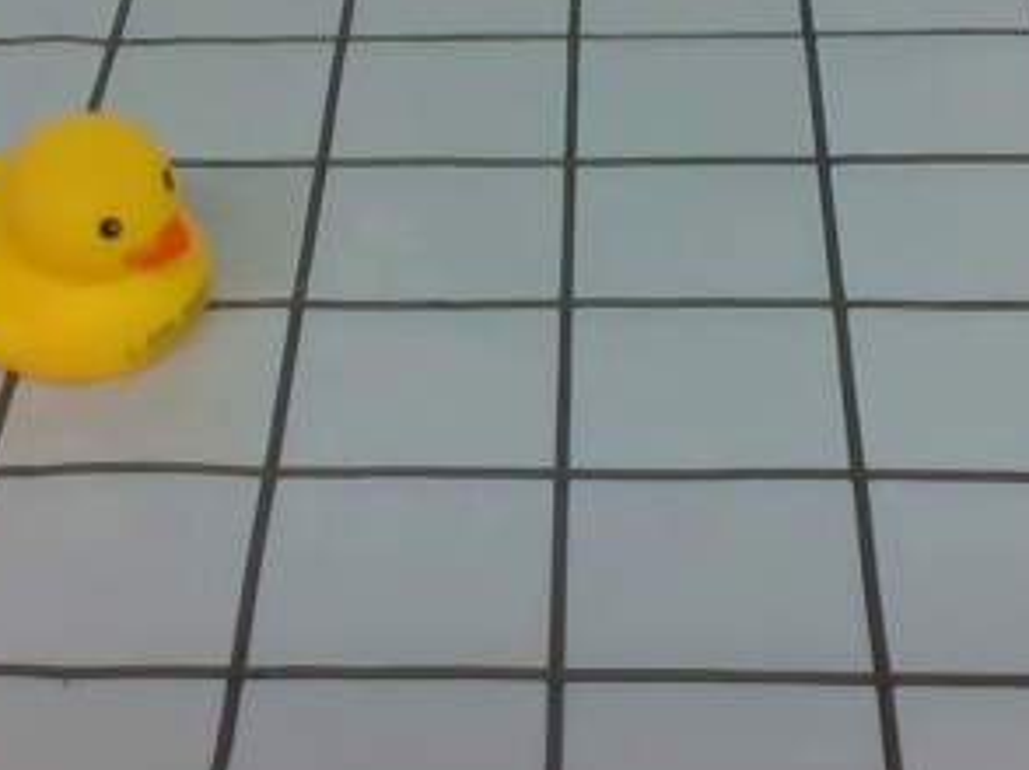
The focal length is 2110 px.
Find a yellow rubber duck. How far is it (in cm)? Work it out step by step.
Location: (71, 253)
Edges: (14, 156), (122, 372)
Apparent size = √((122 − 14)² + (372 − 156)²) = 241 px
Actual size ≈ 3.4 cm
Depth = focal length × actual size / apparent size = 2110 × 3.4 / 241 = 29.8 cm
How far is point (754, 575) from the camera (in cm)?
27.8
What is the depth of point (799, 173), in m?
0.335
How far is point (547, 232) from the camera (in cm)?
32.6
